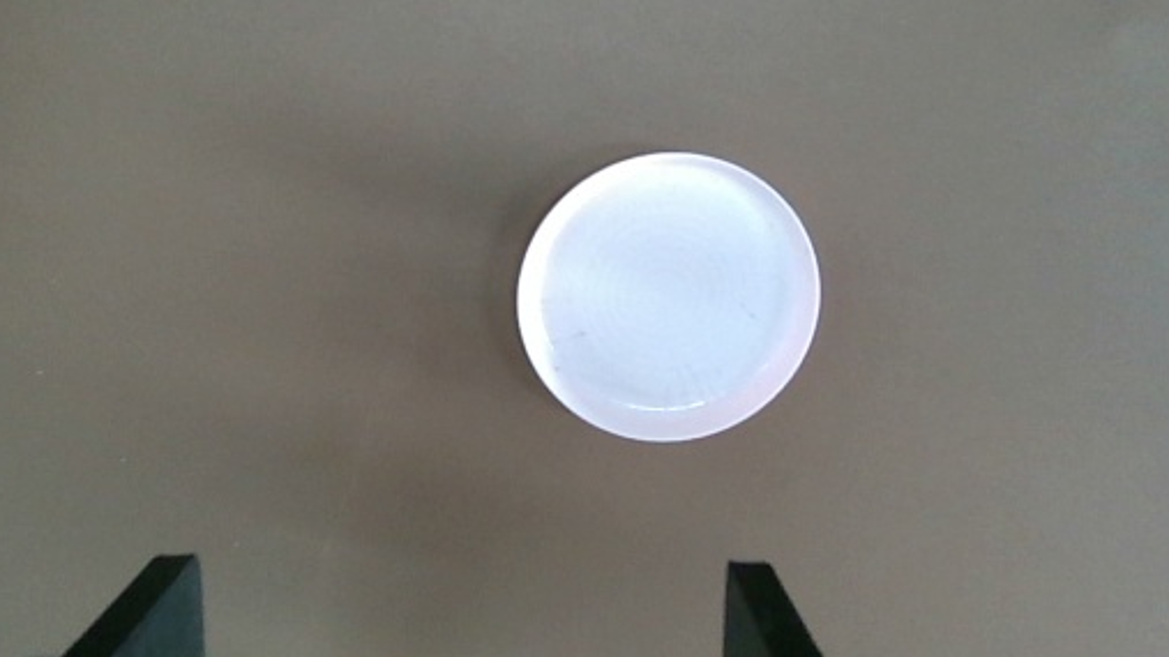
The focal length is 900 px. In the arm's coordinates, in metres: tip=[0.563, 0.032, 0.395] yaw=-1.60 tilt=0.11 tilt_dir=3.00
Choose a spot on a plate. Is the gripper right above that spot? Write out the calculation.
Plate: at (667, 298)
Going straight down, the gripper lands at: (515, 210)
Offset right in the image: about 0.096 m
Offset up in the image: about -0.056 m
Image right, in the arm's axes = (cos(yaw), sin(yaw)) = (cos(-1.60), sin(-1.60)) = (-0.029, -1.000)
Image up, in the arm's axes = (-sin(yaw), cos(yaw)) = (1.000, -0.029)
Move = offset right * image right + offset up * image up = 0.096 * (-0.029, -1.000) + (-0.056) * (1.000, -0.029) = (-0.059, -0.094) m
Target = tip + move = (0.563, 0.032) + (-0.059, -0.094) = (0.504, -0.062) m
Distance to move = sqrt((-0.059)^2 + (-0.094)^2) = 0.111 m
Lined up (within 0.02 m)? 0.111 >= 0.02, so no
